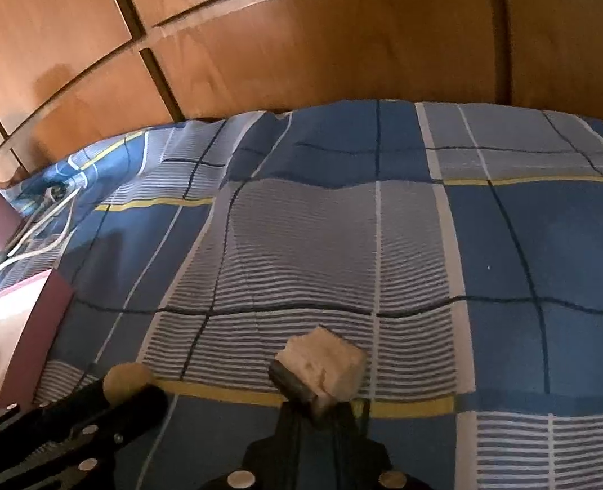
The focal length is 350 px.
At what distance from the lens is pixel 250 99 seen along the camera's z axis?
1.271 feet

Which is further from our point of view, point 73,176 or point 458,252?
point 73,176

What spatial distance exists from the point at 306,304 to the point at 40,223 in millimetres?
481

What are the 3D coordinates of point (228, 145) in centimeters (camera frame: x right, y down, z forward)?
(-7.0, -9.9, 32.2)

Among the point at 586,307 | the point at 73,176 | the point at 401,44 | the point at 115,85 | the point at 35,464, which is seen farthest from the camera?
the point at 73,176

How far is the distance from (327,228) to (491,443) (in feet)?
0.48

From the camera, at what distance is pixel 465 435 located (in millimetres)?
100

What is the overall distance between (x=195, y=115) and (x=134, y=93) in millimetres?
97

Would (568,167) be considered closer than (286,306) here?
No

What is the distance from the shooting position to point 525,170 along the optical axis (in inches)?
8.14

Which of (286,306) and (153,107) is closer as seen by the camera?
(286,306)

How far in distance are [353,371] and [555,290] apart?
0.342ft

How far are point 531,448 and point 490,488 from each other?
0.02 metres

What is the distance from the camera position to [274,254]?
198 millimetres

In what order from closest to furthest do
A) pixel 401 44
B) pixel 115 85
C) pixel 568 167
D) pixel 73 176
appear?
pixel 568 167, pixel 401 44, pixel 115 85, pixel 73 176

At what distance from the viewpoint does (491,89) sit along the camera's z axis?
31.2 centimetres

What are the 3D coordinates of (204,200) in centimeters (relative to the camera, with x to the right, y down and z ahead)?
(-8.0, -4.0, 28.2)

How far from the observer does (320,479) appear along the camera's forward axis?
0.343ft

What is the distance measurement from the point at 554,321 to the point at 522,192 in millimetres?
102

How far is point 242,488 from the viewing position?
63 mm

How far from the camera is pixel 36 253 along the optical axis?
327 mm

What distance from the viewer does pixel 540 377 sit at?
10.4 cm

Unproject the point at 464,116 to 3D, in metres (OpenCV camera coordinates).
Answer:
(0.147, -0.126, 0.282)
